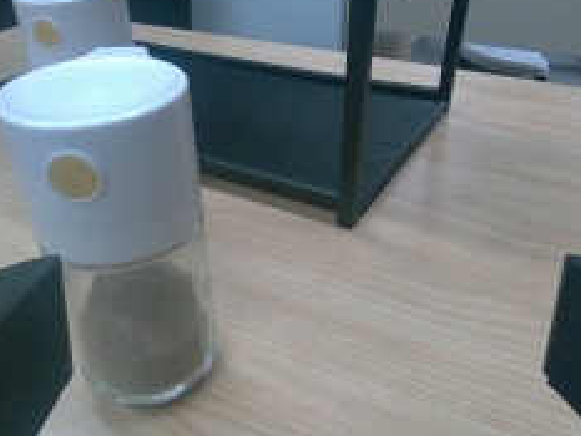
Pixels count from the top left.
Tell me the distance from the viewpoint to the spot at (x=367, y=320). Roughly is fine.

26 centimeters

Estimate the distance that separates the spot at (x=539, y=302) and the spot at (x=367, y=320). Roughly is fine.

8 centimeters

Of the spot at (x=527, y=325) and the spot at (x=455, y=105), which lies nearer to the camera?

the spot at (x=527, y=325)

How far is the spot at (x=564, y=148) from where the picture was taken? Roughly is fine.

40 centimeters

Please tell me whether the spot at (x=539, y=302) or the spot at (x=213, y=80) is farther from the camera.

the spot at (x=213, y=80)

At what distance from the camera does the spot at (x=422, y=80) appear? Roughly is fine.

52 centimeters

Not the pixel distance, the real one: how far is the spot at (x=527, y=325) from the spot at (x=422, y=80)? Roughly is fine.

32 centimeters

